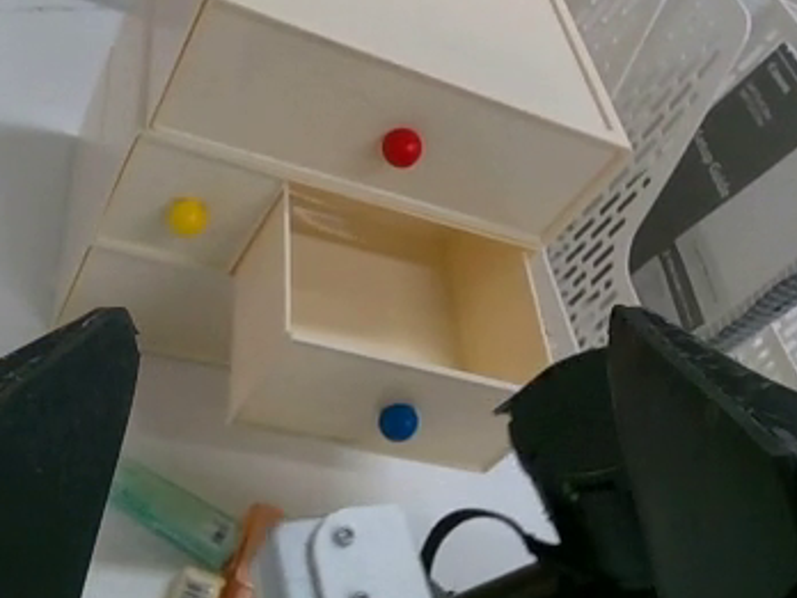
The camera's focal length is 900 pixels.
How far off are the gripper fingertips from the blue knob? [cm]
Approx. 28.0 centimeters
